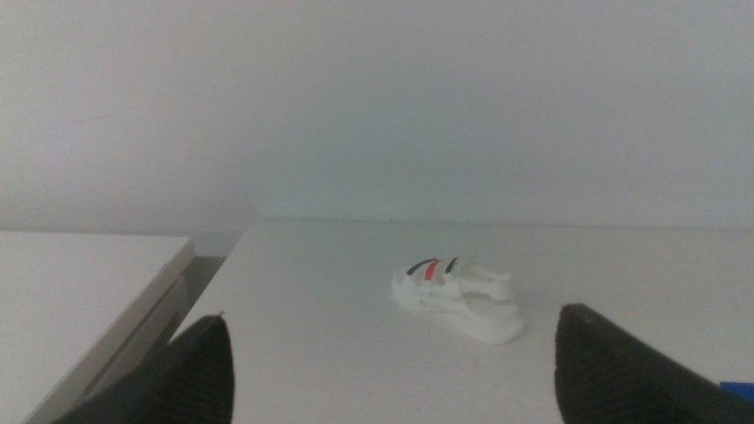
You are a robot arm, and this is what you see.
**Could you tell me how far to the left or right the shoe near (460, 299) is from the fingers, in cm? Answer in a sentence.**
The left/right displacement of the shoe near (460, 299) relative to the tool tip is 7.0 cm to the right.

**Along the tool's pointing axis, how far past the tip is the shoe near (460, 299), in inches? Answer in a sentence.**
Along the tool axis, the shoe near (460, 299) sits beyond the tool tip by 12.4 in.

